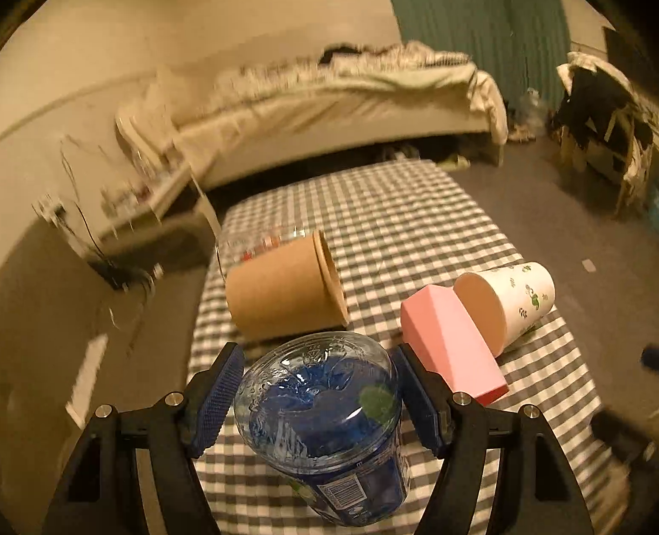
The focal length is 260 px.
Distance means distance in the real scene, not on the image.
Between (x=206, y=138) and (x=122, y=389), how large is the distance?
4.022 ft

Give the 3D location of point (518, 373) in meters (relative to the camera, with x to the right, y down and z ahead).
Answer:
(0.162, 0.087, 0.165)

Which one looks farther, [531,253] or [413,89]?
[413,89]

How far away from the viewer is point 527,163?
132.6 cm

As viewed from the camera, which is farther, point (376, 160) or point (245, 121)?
point (376, 160)

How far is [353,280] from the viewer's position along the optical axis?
277 mm

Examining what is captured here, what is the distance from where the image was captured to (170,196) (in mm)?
948

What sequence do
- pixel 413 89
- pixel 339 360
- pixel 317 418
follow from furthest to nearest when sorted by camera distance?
pixel 413 89 → pixel 339 360 → pixel 317 418

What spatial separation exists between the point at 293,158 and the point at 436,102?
32.46 inches

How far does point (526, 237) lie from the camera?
35.55 inches

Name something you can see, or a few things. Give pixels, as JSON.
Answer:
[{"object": "blue label", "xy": [366, 487]}]

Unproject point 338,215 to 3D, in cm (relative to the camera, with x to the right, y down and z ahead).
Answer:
(1.3, -7.2, 36.3)

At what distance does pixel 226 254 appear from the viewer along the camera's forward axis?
35.6cm

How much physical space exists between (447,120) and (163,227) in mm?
1402

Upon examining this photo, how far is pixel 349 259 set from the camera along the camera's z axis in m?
0.300

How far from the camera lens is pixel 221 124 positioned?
111.8 cm

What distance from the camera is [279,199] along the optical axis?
0.432 metres

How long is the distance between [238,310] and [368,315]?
119 mm
